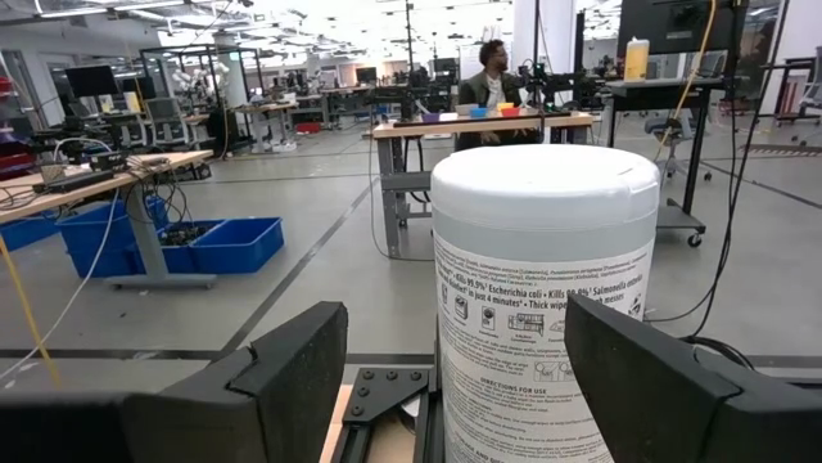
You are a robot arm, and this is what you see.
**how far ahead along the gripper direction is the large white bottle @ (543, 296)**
2.2 inches

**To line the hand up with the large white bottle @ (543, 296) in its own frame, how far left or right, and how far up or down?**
1.7 inches to the right and 1.1 inches down

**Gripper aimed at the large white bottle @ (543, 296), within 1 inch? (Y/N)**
N

